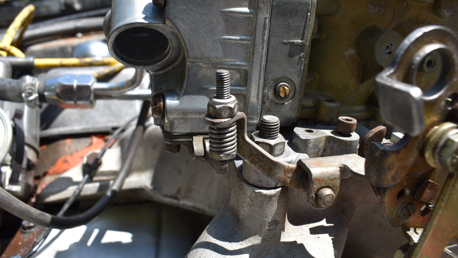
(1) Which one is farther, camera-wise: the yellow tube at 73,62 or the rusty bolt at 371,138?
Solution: the yellow tube
